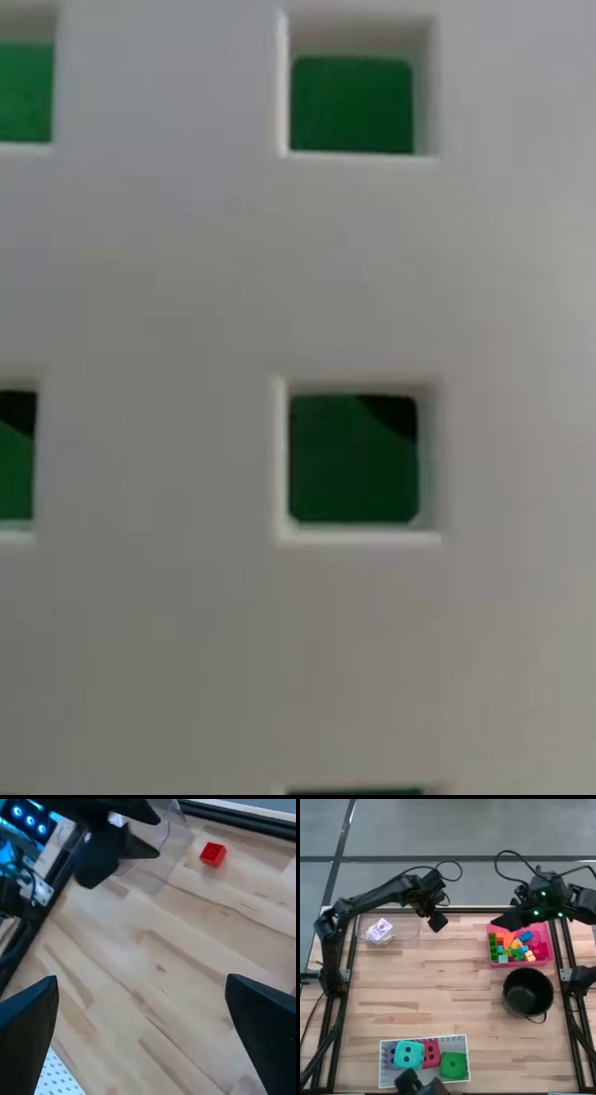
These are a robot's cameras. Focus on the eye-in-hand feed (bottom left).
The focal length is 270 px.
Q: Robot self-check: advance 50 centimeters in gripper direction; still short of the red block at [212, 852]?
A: nope
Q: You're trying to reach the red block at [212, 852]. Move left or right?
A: right
